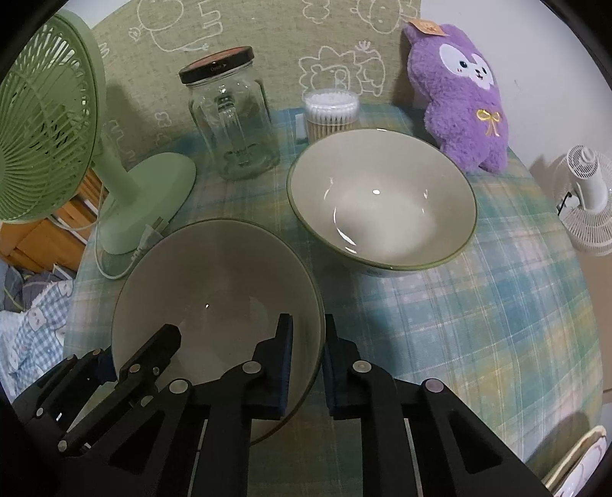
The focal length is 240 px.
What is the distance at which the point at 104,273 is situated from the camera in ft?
0.674

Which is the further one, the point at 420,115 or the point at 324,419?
the point at 420,115

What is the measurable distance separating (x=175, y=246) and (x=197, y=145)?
238 mm

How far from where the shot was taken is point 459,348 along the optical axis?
14.1 cm

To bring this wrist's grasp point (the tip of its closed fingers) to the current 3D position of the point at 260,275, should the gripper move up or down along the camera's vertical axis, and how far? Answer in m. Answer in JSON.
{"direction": "up", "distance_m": 0.028}

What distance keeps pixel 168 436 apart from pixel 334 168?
0.177 metres

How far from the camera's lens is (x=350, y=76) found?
0.251 m

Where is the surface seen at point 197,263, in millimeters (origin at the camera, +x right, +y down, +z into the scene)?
(-71, 1, 146)

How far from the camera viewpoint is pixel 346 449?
4.73 inches

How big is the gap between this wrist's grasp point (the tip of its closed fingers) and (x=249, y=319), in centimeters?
4.5

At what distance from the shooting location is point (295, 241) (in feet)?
0.658

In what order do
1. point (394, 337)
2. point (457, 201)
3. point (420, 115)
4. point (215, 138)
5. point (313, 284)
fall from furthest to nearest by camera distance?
point (420, 115) > point (215, 138) > point (394, 337) > point (457, 201) > point (313, 284)

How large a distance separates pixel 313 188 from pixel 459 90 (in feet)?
0.708

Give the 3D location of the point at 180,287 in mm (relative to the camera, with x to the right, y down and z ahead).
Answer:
(-85, 17, 146)

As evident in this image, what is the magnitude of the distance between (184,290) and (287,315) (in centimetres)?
8.3

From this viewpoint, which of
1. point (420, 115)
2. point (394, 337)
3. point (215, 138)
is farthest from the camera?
point (420, 115)

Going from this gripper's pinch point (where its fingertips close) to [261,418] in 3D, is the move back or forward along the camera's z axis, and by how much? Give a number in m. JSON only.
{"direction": "back", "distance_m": 0.066}

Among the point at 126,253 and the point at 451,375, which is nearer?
the point at 451,375

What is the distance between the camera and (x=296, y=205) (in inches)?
5.10

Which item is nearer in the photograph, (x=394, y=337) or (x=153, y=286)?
(x=153, y=286)

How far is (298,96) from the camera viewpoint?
0.911 feet

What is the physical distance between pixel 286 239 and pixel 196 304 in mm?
93

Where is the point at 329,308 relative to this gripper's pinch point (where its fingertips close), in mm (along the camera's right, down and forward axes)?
(18, -3, 41)

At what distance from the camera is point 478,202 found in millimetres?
201

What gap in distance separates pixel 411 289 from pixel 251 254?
12.1 centimetres

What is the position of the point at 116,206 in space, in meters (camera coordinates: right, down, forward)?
(-0.251, -0.074, 0.234)

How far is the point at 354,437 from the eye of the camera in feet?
0.406
